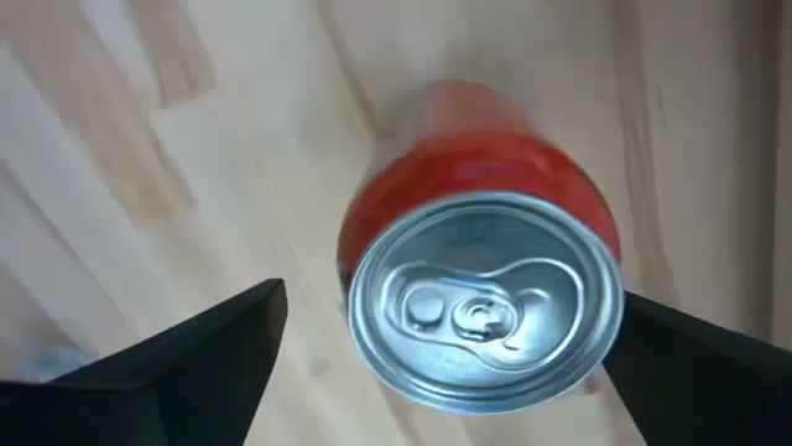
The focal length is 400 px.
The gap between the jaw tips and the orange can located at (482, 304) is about 32 mm.
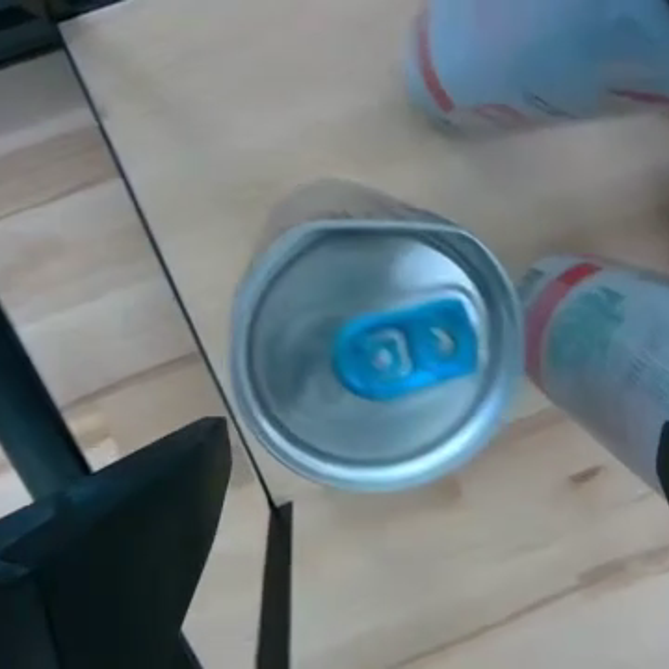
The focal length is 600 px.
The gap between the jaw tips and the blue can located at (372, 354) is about 24 mm.
